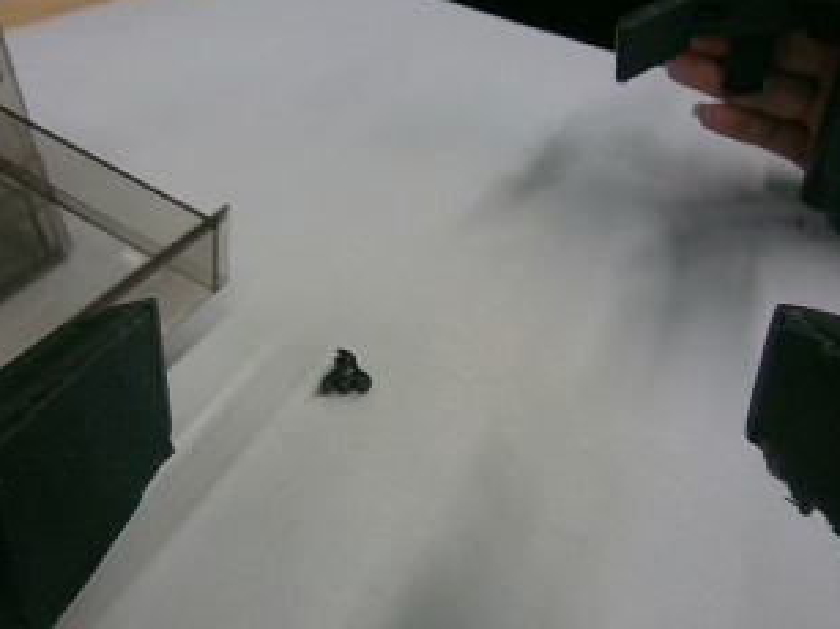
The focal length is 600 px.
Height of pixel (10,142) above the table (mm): 55
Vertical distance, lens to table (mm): 162
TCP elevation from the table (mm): 79
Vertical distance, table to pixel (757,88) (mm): 67
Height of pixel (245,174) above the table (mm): 0
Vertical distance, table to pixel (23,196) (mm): 38
